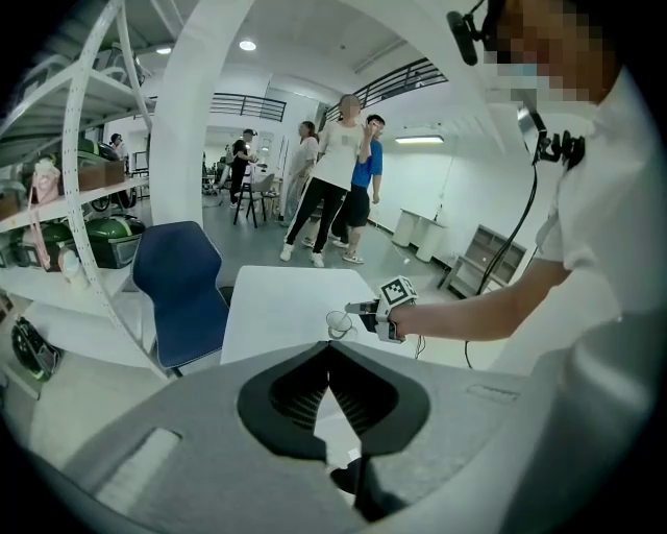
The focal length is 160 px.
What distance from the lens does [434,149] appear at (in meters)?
2.689

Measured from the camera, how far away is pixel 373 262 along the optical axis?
86.15 inches

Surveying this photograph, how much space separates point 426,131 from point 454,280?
125.91 inches

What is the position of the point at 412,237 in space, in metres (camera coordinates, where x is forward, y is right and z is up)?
(3.332, 1.833, 0.626)

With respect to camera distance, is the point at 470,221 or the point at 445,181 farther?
the point at 445,181

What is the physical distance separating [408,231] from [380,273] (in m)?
1.808

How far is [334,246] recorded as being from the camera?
2.338 metres

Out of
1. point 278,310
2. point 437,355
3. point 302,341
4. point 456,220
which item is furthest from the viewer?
point 456,220

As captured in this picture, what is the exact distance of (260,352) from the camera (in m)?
0.388

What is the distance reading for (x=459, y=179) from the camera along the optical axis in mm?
2353

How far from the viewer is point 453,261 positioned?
2549mm

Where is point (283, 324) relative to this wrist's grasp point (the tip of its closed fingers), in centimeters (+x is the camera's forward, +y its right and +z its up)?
(38.5, -16.7, -14.8)

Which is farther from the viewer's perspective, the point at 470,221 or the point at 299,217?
the point at 470,221

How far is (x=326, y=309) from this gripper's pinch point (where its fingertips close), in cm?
51.4

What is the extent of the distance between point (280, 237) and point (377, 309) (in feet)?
6.524

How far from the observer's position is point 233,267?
1318 mm

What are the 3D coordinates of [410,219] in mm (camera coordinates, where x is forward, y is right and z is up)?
(3081, 1667, 963)

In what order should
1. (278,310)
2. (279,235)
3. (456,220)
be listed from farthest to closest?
(456,220), (279,235), (278,310)

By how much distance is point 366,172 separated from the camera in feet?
4.724

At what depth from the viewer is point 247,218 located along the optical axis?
246.7cm

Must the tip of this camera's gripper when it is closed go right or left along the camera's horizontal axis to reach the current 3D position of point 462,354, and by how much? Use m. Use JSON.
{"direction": "right", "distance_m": 1.467}

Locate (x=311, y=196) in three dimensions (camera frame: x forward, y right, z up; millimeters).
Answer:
(1322, -183, 604)

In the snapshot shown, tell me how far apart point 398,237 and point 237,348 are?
3524mm

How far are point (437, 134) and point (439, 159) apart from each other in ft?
1.835

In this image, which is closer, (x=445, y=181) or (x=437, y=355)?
(x=437, y=355)

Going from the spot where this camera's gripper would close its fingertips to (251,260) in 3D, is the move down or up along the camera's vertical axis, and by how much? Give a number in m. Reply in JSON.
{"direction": "up", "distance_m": 0.098}

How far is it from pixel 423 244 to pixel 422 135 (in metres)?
2.580
